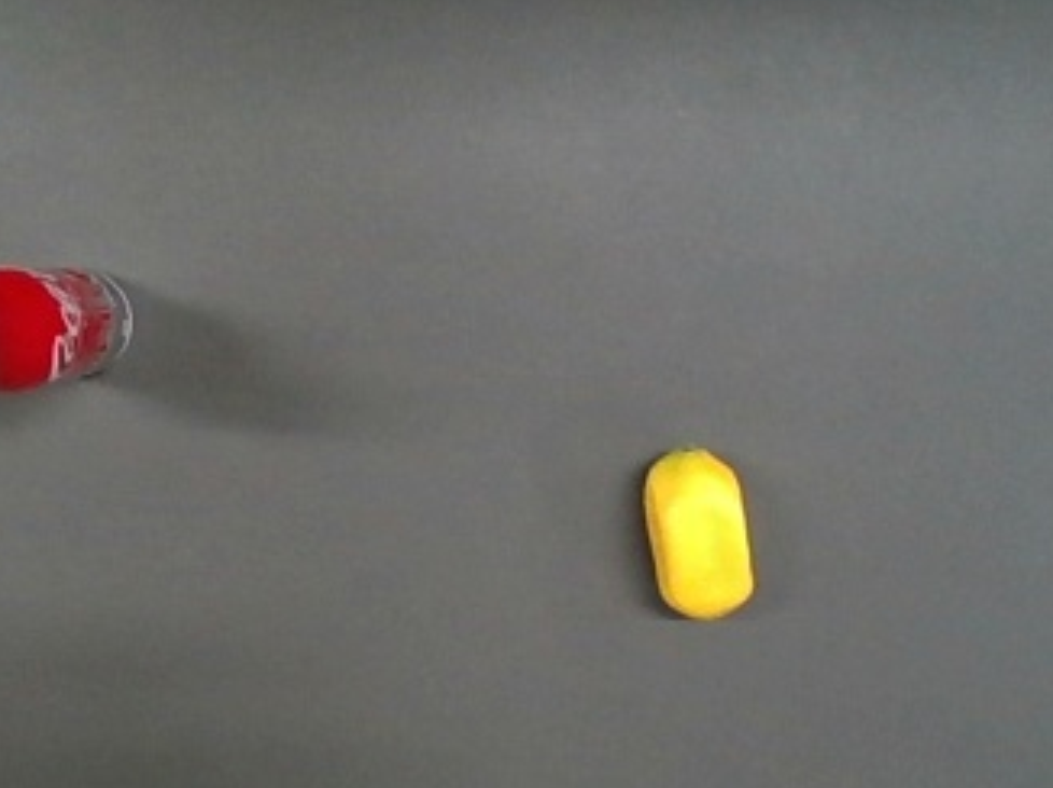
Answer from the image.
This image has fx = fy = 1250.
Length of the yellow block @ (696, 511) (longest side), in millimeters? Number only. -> 80
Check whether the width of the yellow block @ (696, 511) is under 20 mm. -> No
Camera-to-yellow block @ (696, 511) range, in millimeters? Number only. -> 572
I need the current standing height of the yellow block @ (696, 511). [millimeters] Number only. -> 49
